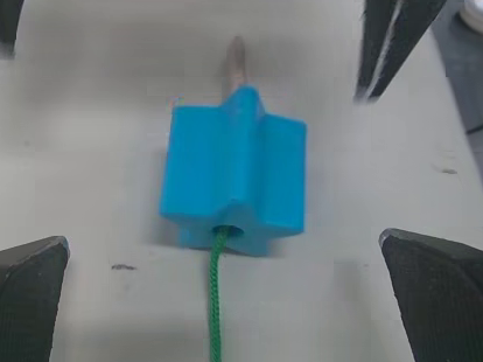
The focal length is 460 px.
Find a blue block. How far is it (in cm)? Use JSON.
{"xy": [235, 173], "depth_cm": 8.9}
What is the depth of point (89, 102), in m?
0.13
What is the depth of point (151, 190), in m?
0.12
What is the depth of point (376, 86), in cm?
9.3
